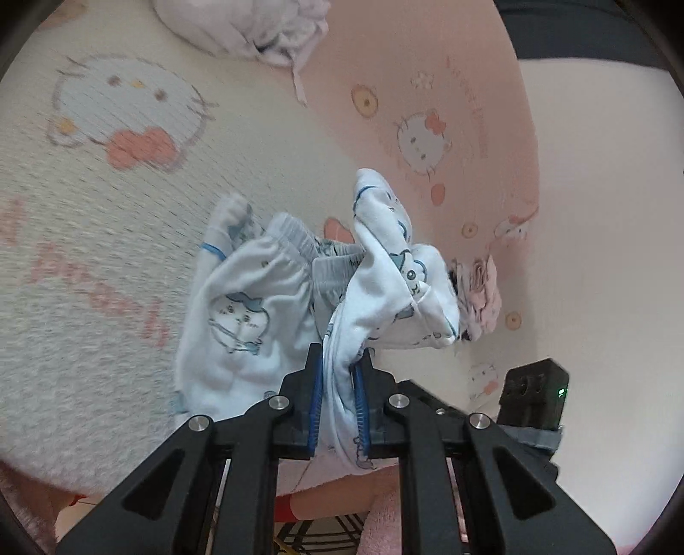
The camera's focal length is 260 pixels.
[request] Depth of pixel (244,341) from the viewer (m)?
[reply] 0.138 m
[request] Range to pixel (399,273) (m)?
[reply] 0.113 m
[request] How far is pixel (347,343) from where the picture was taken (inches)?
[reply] 4.3 in
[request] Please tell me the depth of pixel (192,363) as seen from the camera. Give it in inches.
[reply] 4.5 in
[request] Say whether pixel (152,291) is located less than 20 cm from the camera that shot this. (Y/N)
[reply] Y
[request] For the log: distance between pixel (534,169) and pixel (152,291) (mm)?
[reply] 975 mm
